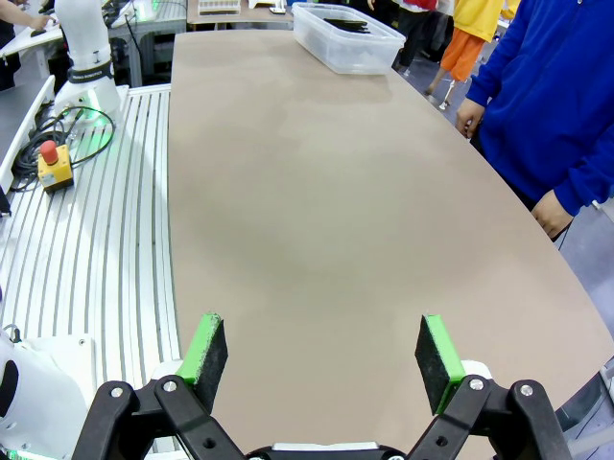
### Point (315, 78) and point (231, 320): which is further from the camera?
point (315, 78)

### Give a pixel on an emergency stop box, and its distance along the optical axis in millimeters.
(54, 166), 576mm

